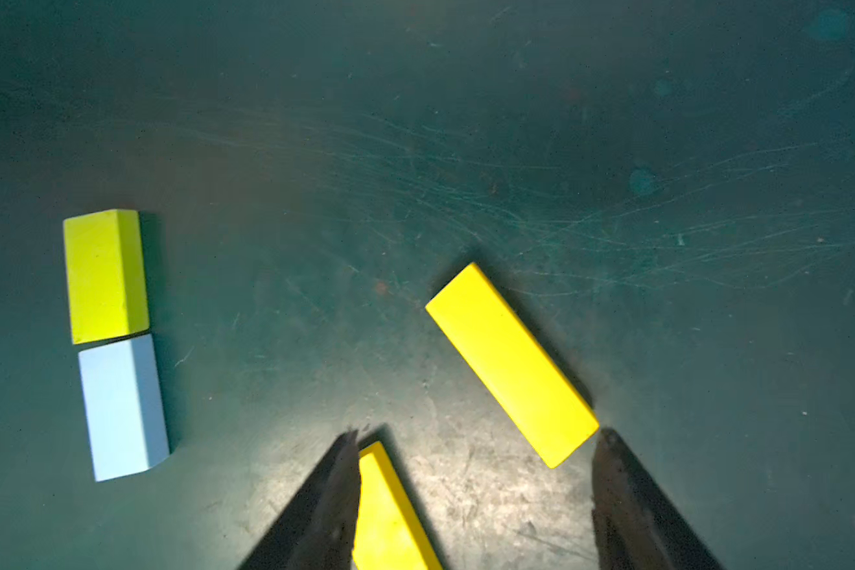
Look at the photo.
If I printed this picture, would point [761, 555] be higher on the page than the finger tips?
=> no
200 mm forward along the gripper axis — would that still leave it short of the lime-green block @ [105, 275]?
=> no
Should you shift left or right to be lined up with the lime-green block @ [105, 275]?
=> left
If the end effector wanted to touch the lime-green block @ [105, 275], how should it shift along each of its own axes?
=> left 184 mm, down 33 mm, forward 123 mm
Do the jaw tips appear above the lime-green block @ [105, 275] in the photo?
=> no
